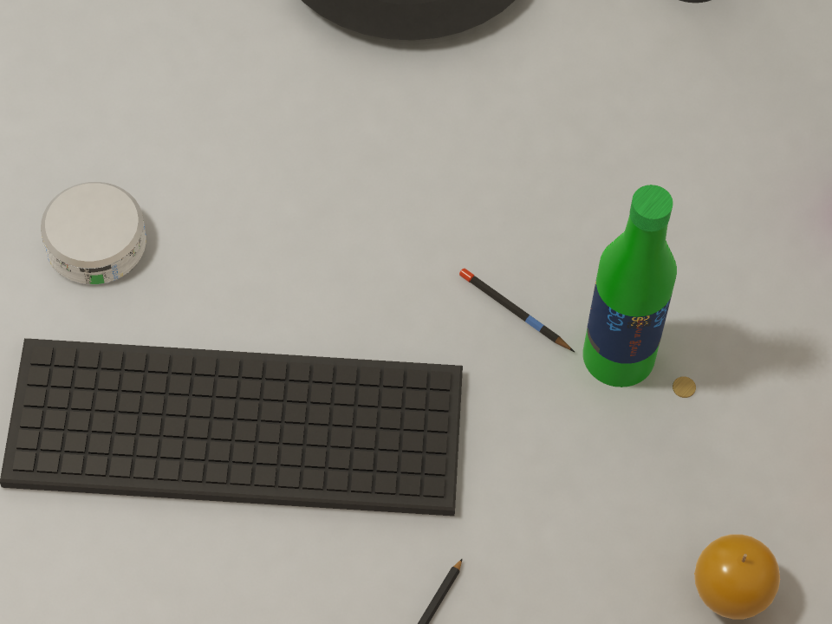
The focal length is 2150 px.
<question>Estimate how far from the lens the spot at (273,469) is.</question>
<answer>Around 1.69 m</answer>
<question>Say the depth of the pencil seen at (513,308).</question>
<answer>Around 1.78 m</answer>
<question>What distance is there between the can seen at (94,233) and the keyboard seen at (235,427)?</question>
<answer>Around 0.21 m</answer>
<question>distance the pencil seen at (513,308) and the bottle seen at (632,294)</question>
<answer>Around 0.17 m</answer>
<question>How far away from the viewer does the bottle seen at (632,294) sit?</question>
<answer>Around 1.63 m</answer>
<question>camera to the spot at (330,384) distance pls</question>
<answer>Around 1.73 m</answer>
